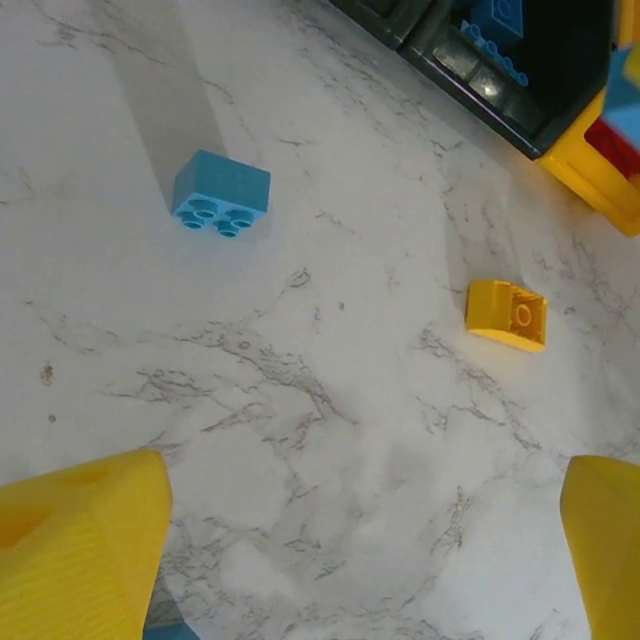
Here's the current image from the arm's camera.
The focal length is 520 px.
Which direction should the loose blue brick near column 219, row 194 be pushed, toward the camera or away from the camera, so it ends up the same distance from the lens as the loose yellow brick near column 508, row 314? Away from the camera
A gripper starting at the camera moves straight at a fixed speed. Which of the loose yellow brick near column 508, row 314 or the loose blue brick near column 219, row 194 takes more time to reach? The loose yellow brick
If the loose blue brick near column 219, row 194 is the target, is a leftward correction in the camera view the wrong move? No
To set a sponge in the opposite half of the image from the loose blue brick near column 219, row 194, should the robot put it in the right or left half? Right
